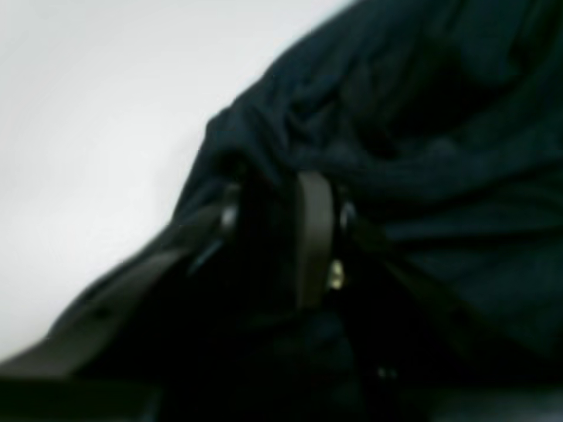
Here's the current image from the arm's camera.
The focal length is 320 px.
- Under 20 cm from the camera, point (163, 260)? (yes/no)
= Yes.
